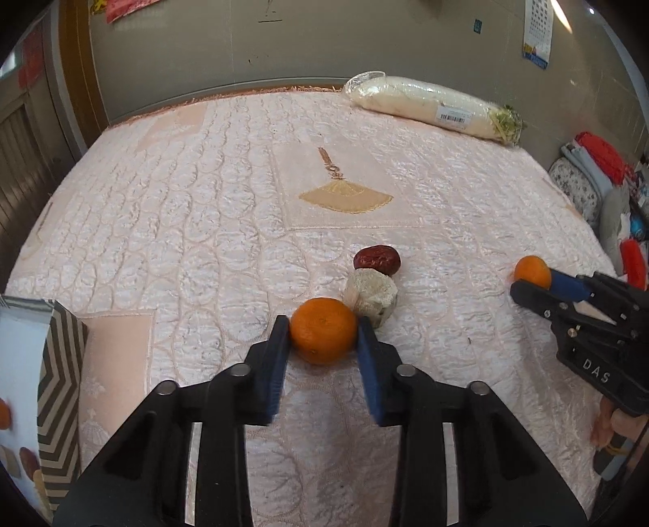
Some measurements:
(1) depth of the point at (516, 355)
Answer in mm.
Solution: 122 mm
(2) how far away is the point at (519, 300) from the point at (226, 122)
Answer in mm.
Solution: 376 mm
(3) How far away from the viewer does the point at (506, 115) sit in mm?
Solution: 276 mm
(4) nearer the camera? the point at (519, 300) or the point at (341, 451)
Solution: the point at (341, 451)
(5) I need to know which of the point at (226, 122) and the point at (233, 344) is farther from the camera.
Solution: the point at (226, 122)
(6) depth from camera for the point at (439, 133)
Answer in mm.
Solution: 300 mm
